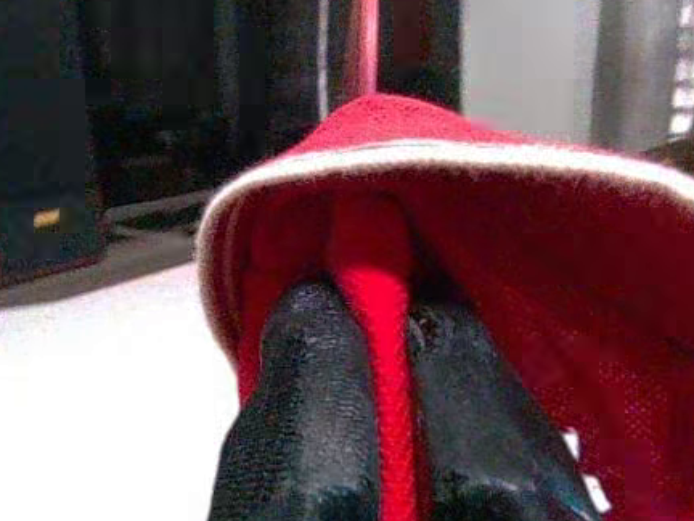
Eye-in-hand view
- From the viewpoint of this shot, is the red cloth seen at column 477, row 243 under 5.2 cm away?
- no
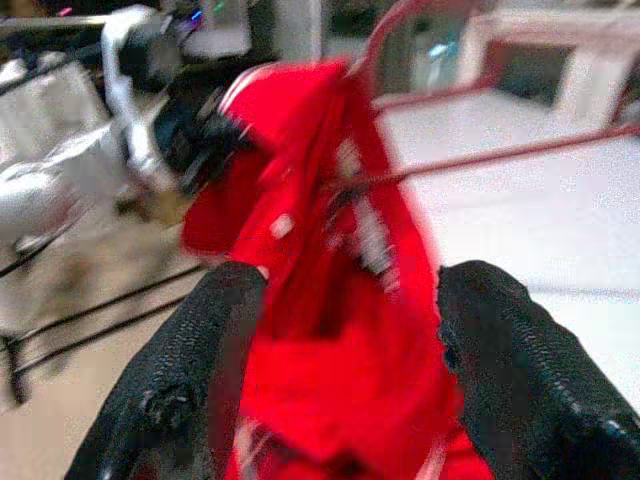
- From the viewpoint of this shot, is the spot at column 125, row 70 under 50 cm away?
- yes
